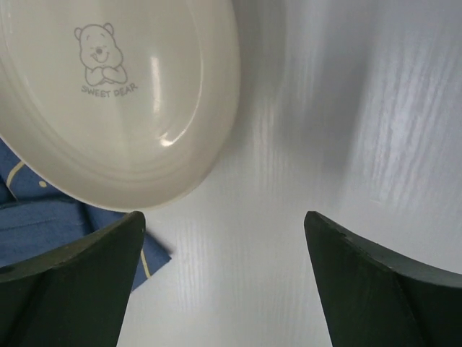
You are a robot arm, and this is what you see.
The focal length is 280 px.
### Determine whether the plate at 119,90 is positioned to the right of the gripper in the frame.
Nope.

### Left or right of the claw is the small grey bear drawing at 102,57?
The small grey bear drawing at 102,57 lies to the gripper's left.

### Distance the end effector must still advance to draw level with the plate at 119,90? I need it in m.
The forward offset of the plate at 119,90 from the gripper's fingertips along the approach axis is 0.078 m.

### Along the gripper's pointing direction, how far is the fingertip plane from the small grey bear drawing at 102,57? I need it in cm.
The small grey bear drawing at 102,57 lies ahead of the gripper tips, along the gripper axis, by 8.7 cm.

